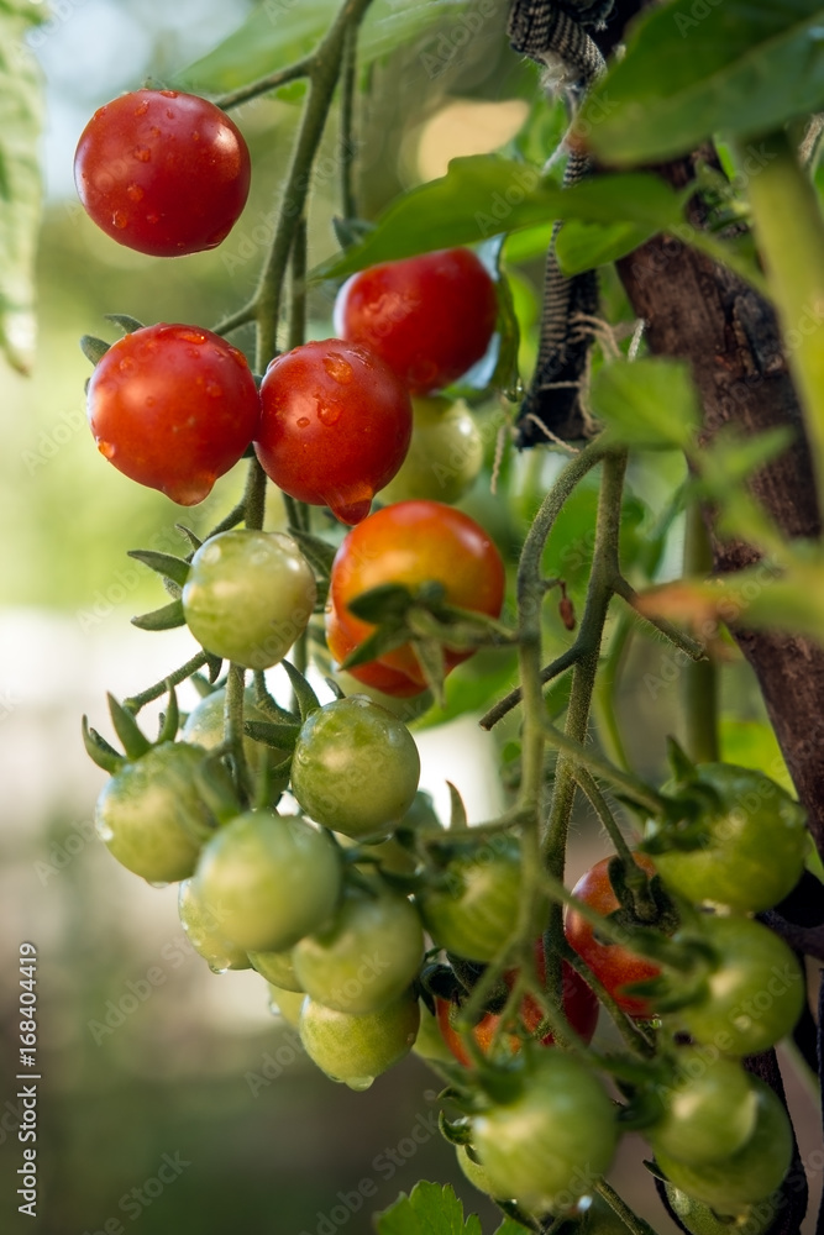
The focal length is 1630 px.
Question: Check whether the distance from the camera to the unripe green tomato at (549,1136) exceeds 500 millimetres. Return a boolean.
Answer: false

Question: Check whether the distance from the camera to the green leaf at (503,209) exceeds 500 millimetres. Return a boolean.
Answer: false

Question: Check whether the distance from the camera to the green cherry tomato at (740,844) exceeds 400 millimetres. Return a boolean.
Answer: false

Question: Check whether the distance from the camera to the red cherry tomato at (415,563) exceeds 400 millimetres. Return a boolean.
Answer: false

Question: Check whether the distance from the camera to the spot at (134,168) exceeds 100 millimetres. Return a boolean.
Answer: true

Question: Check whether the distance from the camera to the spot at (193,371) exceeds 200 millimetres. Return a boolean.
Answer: true

